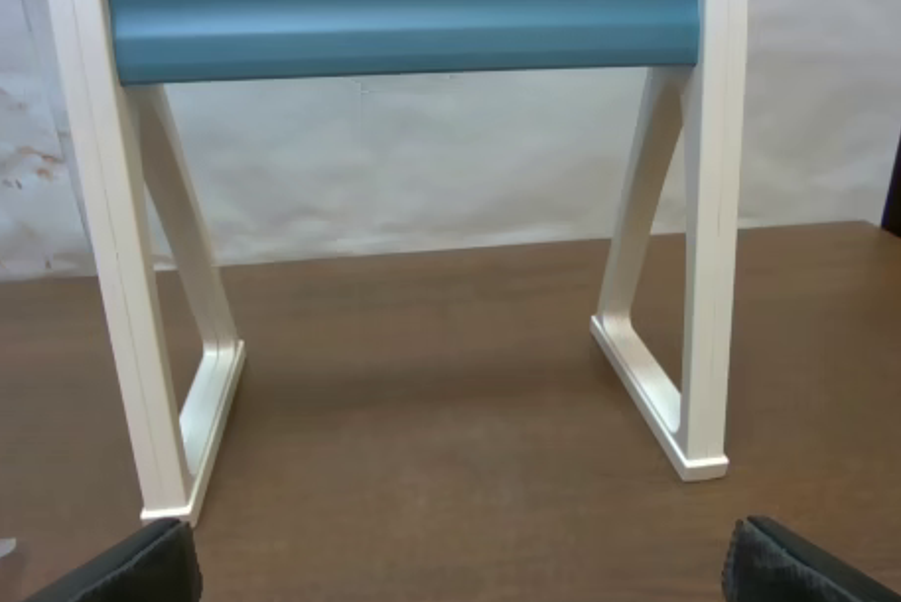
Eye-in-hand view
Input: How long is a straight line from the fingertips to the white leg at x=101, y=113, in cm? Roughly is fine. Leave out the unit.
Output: 26
